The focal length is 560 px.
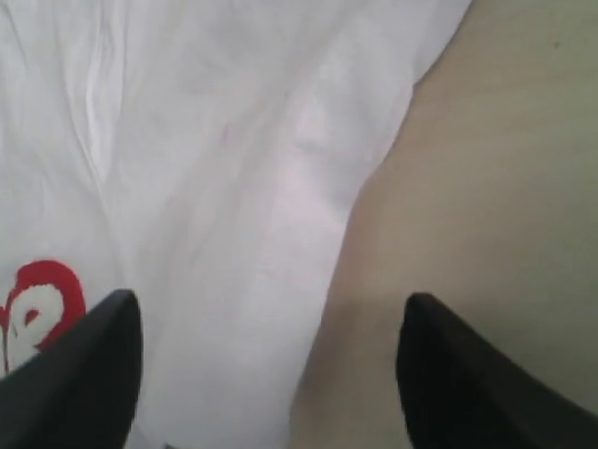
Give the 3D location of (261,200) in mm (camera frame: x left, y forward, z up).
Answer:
(12, 174, 7)

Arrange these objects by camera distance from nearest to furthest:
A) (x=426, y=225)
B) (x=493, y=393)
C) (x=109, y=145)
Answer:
(x=493, y=393) → (x=426, y=225) → (x=109, y=145)

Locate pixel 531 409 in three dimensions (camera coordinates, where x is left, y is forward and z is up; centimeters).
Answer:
(-3.1, 7.9, -2.5)

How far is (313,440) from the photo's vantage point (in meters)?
0.164

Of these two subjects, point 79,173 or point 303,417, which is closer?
point 303,417

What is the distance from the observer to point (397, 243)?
0.143 metres

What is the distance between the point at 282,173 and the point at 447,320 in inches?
3.01

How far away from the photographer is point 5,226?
32.0 centimetres

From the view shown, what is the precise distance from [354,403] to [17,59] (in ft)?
0.981

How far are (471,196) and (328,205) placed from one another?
41mm

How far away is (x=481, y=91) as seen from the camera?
12.7 centimetres

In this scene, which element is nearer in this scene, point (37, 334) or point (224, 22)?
point (224, 22)

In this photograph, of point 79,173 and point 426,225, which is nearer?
point 426,225

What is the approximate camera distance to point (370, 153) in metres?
0.150

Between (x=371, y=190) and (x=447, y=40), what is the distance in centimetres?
4.2

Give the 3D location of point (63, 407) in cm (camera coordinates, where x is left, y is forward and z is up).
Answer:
(3.4, 8.2, -2.6)

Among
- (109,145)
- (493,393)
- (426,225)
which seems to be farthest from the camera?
(109,145)

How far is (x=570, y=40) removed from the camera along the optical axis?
0.114 meters

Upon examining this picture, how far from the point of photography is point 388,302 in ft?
0.478

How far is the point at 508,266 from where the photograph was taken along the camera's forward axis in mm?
122

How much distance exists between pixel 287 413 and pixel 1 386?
10.2 centimetres

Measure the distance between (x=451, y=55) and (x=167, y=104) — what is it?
4.87 inches

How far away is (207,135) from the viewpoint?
198 mm
